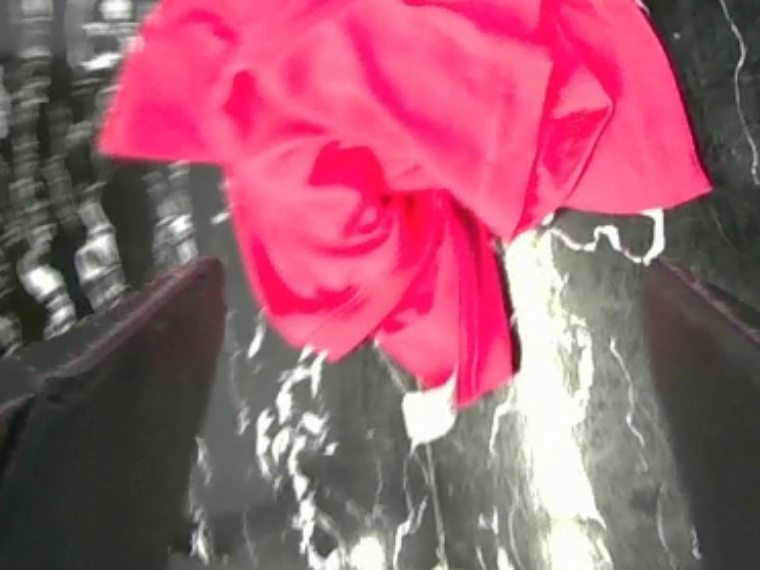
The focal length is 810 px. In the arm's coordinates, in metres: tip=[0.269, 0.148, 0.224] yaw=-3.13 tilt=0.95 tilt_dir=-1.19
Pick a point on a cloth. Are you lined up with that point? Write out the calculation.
Cloth: at (396, 121)
Where the gripper would land if lowered vertically: (667, 215)
Gap right in the image ~ -0.093 m
Gap up in the image ~ 0.040 m
Image right, in the arm's axes = (cos(yaw), sin(yaw)) = (cos(-3.13), sin(-3.13)) = (-1.000, -0.012)
Image up, in the arm's axes = (-sin(yaw), cos(yaw)) = (0.012, -1.000)
Move = gap right * image right + gap up * image up = -0.093 * (-1.000, -0.012) + 0.040 * (0.012, -1.000) = (0.093, -0.039) m
New position = tip + move = (0.269, 0.148) + (0.093, -0.039) = (0.362, 0.109) m
Length of the move = sqrt(0.093**2 + (-0.039)**2) = 0.101 m
Lined up (within 0.02 m)? 0.101 >= 0.02, so no
